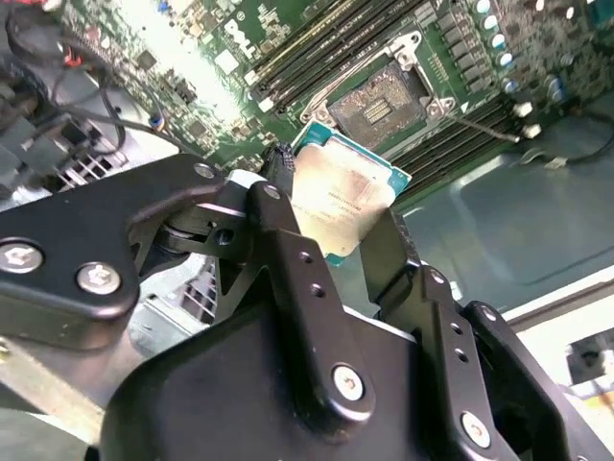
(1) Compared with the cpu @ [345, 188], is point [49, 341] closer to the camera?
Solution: yes
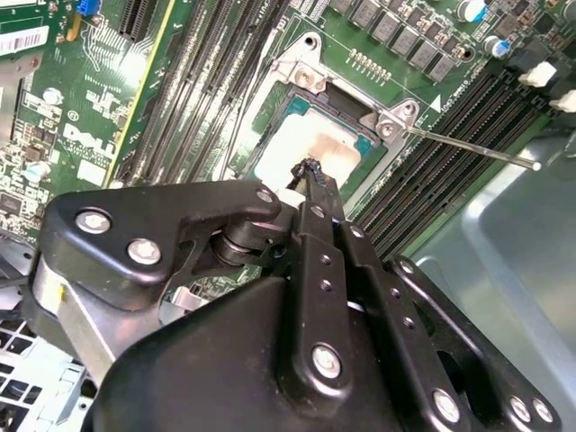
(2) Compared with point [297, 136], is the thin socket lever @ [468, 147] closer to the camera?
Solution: yes
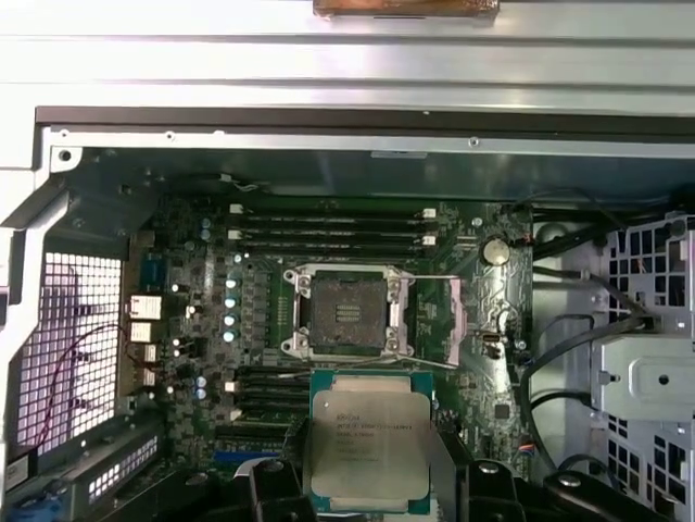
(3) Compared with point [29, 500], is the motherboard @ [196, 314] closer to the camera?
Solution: no
